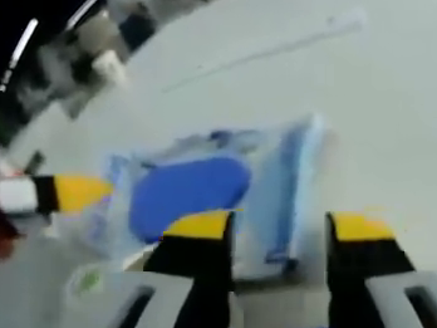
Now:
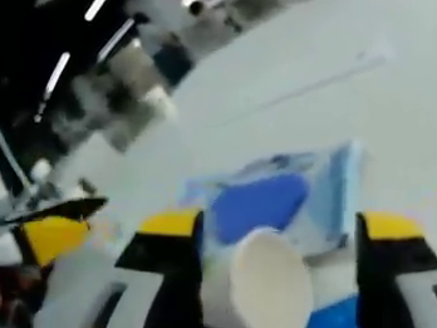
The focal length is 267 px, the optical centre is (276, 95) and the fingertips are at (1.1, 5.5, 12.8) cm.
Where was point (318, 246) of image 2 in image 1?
[257, 268]
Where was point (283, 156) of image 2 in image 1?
[223, 132]
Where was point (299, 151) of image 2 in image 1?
[245, 126]
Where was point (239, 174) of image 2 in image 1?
[168, 151]
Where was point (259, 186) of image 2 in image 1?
[189, 170]
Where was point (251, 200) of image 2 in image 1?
[178, 187]
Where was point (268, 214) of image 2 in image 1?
[197, 207]
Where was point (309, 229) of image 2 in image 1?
[245, 236]
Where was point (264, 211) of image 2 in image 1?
[192, 203]
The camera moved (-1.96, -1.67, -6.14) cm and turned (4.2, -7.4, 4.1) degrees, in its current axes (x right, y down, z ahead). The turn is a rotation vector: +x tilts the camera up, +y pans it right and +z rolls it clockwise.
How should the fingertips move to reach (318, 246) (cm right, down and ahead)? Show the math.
Match in image 1: (257, 268)
Lens distortion: significant, but it mostly cancels in the depth
Corrected for the turn = (257, 268) rotated by (-4.2, 7.4, -4.1) degrees = (305, 297)
Disparity in y = 297 - 246 = 51 px
Pixels from centre = 297 - 95 = 202 px
Depth = (focal length * move down - pixels from centre * move ahead) / disparity = (267 * (-1.67) - 202 * (-6.14)) / 51 = (-445.89 - (-1240.28)) / 51 = 794.39 / 51 = 15.6 cm
Right of the camera ≈ 2.8 cm
Down from the camera ≈ 10.1 cm
Offset = (right, down, depth) - fingertips = (2.8, 10.1, 15.6) - (1.1, 5.5, 12.8) = (1.7, 4.6, 2.8) cm
Is that point where the fingertips would close? no
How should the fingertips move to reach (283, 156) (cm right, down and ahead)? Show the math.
Match in image 1: (223, 132)
Lens distortion: small
Corrected for the turn = (223, 132) rotated by (-4.2, 7.4, -4.1) degrees = (261, 154)
Disparity in x = 261 - 283 = -22 px
Pixels from centre = 261 - 276 = -15 px
Depth = (focal length * move right - pixels from centre * move ahead) / disparity = (267 * (-1.96) - (-15) * (-6.14)) / (-22) = (-523.32 - 92.1) / (-22) = -615.42 / (-22) = 28.0 cm
Right of the camera = (x - centre x) * depth / focal length = (283 - 276) * 28.0 / 267 = 0.7 cm
Down from the camera = (y - centre y) * depth / focal length = (156 - 95) * 28.0 / 267 = 6.4 cm
Offset = (right, down, depth) - fingertips = (0.7, 6.4, 28.0) - (1.1, 5.5, 12.8) = (-0.4, 0.9, 15.2) cm
Is that point where the fingertips would close? no
